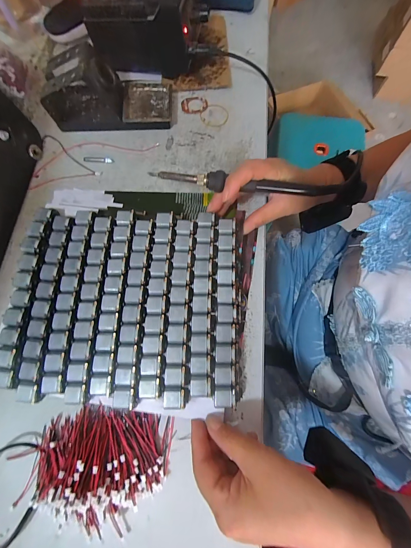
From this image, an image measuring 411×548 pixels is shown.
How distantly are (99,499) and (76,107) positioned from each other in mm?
487

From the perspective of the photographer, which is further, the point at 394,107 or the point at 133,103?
the point at 394,107

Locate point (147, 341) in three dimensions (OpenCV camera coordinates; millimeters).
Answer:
(-58, 67, 252)

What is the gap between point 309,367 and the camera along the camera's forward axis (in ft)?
1.198

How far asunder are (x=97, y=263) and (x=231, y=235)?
0.150m

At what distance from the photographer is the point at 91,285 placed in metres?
0.269

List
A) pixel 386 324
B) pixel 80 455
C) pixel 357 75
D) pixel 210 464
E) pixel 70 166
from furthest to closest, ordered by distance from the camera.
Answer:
pixel 357 75 > pixel 70 166 > pixel 80 455 > pixel 210 464 > pixel 386 324

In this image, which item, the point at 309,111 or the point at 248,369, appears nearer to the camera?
the point at 248,369

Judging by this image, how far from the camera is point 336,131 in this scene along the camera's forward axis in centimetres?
78.4

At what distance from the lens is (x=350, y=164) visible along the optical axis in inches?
11.80

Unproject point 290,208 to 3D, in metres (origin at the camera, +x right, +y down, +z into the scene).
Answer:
(0.100, -0.077, 0.299)

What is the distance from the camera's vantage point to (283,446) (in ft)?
1.251

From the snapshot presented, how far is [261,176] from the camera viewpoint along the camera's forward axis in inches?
10.43

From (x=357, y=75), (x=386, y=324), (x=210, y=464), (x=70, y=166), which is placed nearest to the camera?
(x=386, y=324)

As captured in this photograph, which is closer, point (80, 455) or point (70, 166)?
point (80, 455)

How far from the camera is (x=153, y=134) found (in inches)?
14.48

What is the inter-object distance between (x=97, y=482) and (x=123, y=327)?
135 mm

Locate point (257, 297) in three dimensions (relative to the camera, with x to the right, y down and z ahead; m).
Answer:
(0.061, 0.028, 0.300)

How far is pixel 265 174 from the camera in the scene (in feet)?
0.880

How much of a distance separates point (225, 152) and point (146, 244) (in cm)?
18.6

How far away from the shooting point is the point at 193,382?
241mm

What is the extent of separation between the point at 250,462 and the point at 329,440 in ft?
0.340

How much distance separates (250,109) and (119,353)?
38.3cm
